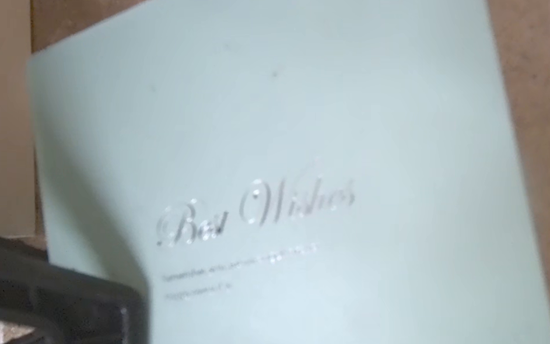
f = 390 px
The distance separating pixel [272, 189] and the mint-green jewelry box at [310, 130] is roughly 1.2 cm.
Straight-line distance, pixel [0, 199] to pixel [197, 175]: 9.1 cm.
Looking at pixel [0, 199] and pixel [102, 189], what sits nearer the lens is pixel [102, 189].
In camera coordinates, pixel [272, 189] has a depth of 7.3 cm.
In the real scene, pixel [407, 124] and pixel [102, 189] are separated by 6.2 cm, point to point.
